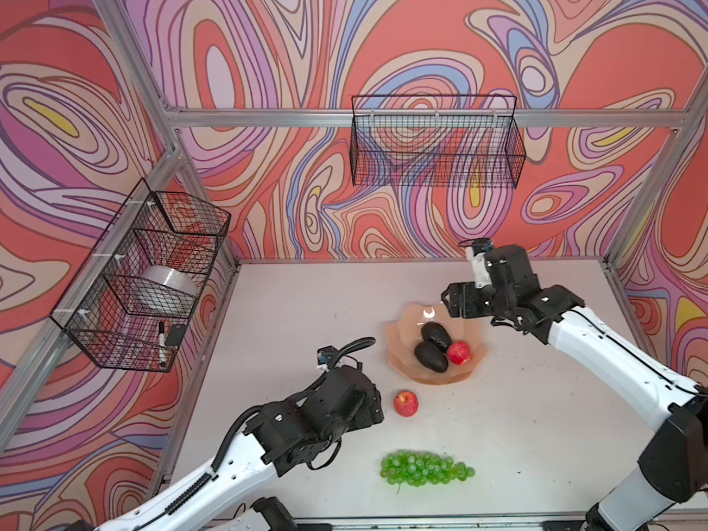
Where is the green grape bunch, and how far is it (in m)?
(404, 467), 0.796 m
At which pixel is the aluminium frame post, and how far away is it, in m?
(685, 130), 0.934 m
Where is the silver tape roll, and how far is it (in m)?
(182, 280), 0.748 m
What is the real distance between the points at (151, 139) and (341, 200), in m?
0.46
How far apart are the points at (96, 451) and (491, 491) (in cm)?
75.1
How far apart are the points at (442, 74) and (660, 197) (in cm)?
66.4
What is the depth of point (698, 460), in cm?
44.2
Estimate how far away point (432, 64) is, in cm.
86.5
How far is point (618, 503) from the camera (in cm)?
61.5
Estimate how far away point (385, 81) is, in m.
0.89
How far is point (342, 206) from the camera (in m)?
1.12
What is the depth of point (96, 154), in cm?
72.9
